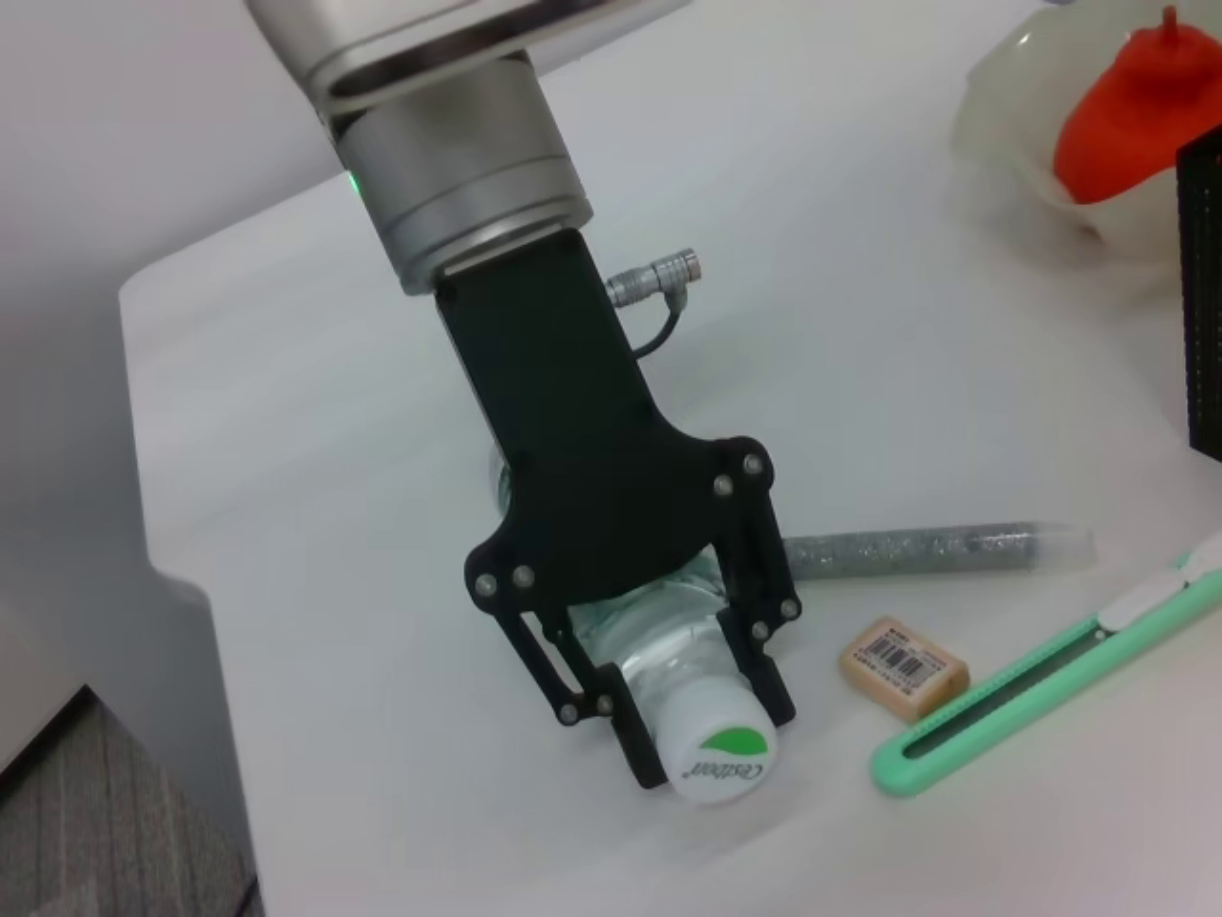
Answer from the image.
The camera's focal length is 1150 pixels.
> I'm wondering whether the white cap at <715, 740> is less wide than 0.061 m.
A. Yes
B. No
A
